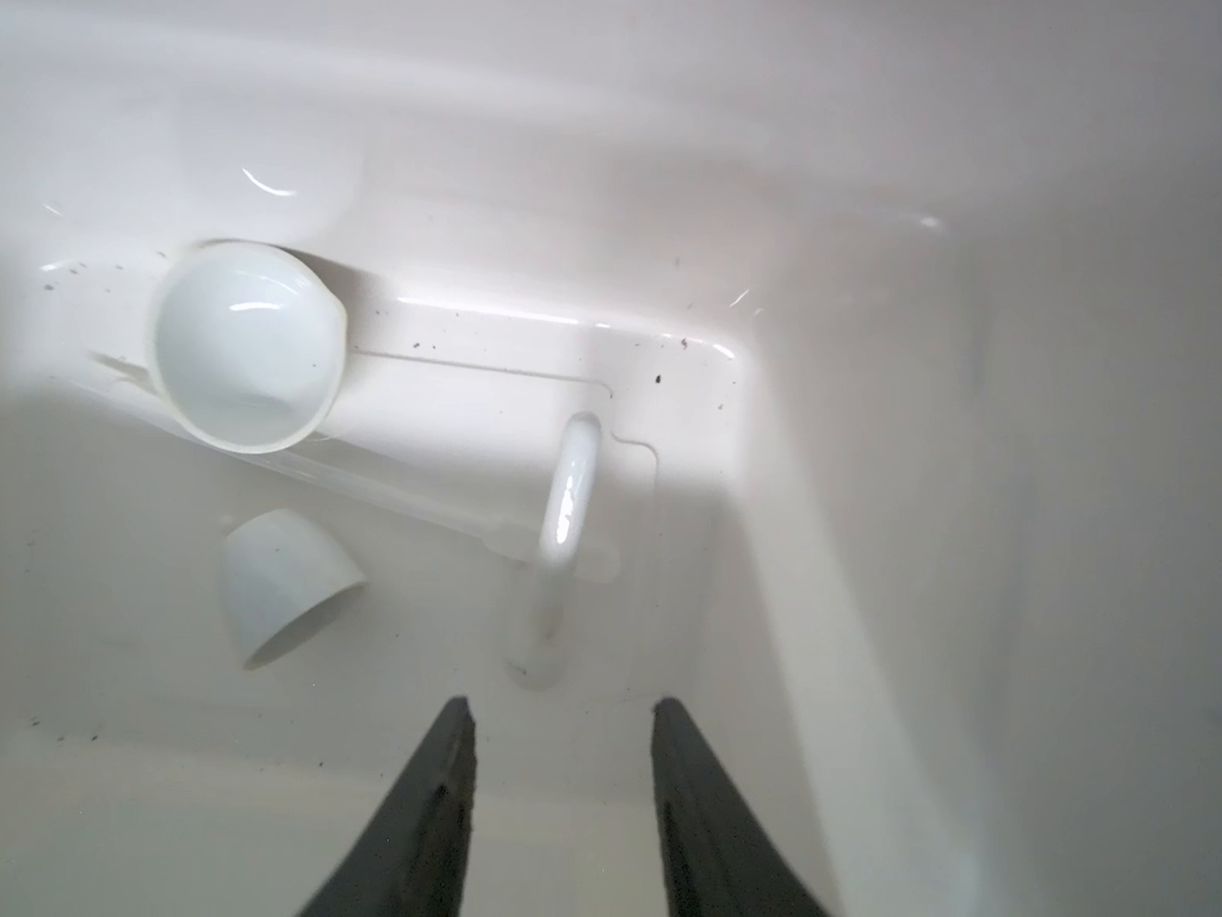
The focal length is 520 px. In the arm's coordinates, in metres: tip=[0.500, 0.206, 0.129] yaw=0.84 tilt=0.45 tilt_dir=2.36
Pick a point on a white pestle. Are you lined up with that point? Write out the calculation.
White pestle: pixel (565, 518)
Where the gripper would land: (552, 562)
Offset right in the image ≈ 0.005 m
Offset up in the image ≈ 0.017 m
Image right, in the arm's axes = (cos(yaw), sin(yaw)) = (cos(0.84), sin(0.84)) = (0.667, 0.745)
Image up, in the arm's axes = (-sin(yaw), cos(yaw)) = (-0.745, 0.667)
Move = offset right × image right + offset up × image up = 0.005 × (0.667, 0.745) + 0.017 × (-0.745, 0.667) = (-0.009, 0.015) m
Target = tip + move = (0.500, 0.206) + (-0.009, 0.015) = (0.491, 0.221) m
Distance to move = √((-0.009)² + 0.015²) = 0.017 m
Lined up (within 0.02 m)? 0.017 < 0.02, so yes
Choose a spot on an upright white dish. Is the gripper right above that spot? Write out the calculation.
Upright white dish: pixel (247, 358)
Where the gripper would land: (552, 562)
Offset right in the image ≈ -0.116 m
Offset up in the image ≈ 0.076 m
Image right, in the arm's axes = (cos(yaw), sin(yaw)) = (cos(0.84), sin(0.84)) = (0.667, 0.745)
Image up, in the arm's axes = (-sin(yaw), cos(yaw)) = (-0.745, 0.667)
Move = offset right × image right + offset up × image up = -0.116 × (0.667, 0.745) + 0.076 × (-0.745, 0.667) = (-0.134, -0.036) m
Target = tip + move = (0.500, 0.206) + (-0.134, -0.036) = (0.366, 0.170) m
Distance to move = √((-0.134)² + (-0.036)²) = 0.139 m
Lined up (within 0.02 m)? 0.139 ≥ 0.02, so no
